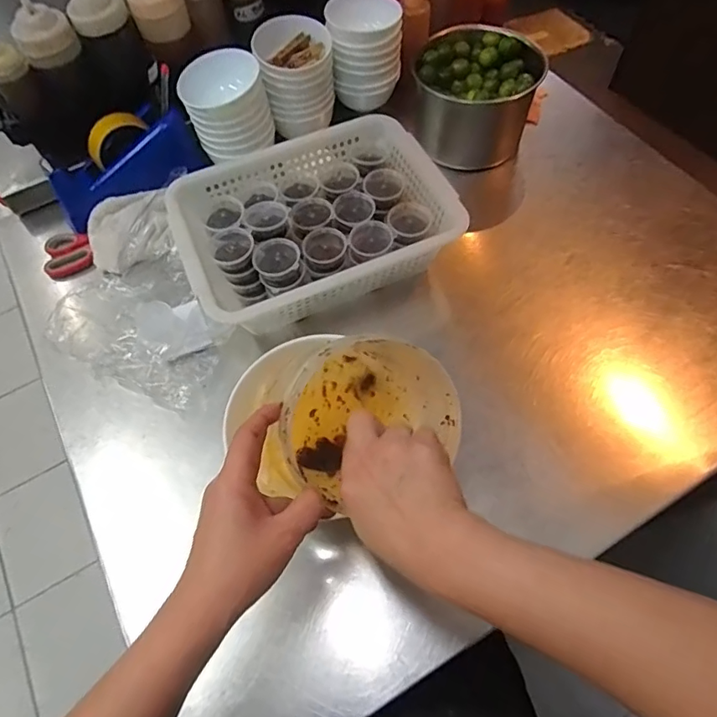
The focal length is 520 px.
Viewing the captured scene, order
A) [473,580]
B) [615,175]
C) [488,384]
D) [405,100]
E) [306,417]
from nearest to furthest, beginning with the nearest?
[473,580], [306,417], [488,384], [615,175], [405,100]

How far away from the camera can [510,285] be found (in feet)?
2.18

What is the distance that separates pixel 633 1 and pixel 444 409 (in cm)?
253.0

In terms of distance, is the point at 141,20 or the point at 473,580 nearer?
the point at 473,580

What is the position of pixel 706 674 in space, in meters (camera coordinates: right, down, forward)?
(0.144, 0.131, 0.216)

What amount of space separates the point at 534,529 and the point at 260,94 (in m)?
0.63

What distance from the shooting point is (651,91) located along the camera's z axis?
6.505ft

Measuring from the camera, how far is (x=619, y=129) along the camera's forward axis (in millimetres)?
785

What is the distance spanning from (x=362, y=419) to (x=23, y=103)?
63.1 centimetres

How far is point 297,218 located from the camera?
2.100ft

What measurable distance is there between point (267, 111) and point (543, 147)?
0.40 m

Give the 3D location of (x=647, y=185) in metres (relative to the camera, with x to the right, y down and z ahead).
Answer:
(0.402, -0.240, 0.725)

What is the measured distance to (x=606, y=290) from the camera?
64.7cm

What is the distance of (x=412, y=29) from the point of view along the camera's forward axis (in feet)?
2.45

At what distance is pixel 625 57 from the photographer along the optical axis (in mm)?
2041

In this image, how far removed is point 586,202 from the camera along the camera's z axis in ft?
2.35

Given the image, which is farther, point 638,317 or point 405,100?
point 405,100

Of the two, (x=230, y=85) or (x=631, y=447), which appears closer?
(x=631, y=447)

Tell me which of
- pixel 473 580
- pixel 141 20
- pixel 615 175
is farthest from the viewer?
pixel 615 175

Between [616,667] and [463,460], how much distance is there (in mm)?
324

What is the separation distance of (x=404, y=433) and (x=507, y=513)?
0.742 feet

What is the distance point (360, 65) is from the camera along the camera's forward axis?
748mm

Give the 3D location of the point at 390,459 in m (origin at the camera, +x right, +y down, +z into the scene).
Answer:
(0.021, 0.067, 0.346)
